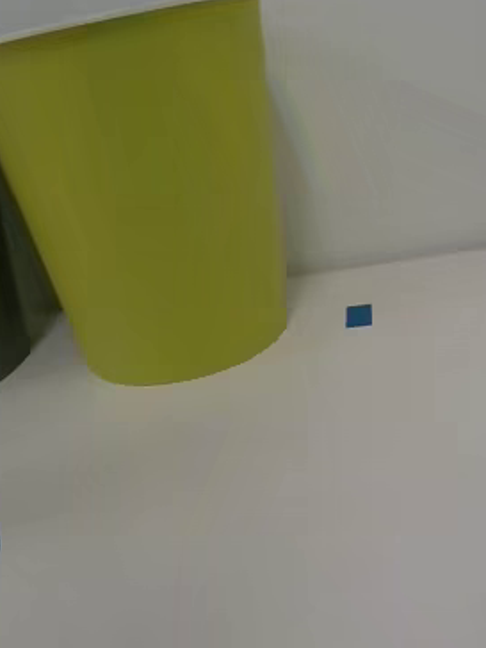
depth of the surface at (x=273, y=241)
~48.6 centimeters
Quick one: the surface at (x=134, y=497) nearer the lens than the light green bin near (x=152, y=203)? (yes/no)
Yes
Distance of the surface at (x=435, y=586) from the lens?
~27.0 centimeters
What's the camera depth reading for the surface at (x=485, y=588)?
~26.4 centimeters
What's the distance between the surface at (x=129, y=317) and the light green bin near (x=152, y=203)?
~7.9 centimeters
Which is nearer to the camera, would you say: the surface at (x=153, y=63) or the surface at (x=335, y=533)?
The surface at (x=335, y=533)
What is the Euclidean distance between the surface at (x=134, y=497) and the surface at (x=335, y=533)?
~11.0 centimeters
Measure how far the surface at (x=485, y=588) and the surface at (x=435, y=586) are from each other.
~1.8 centimeters
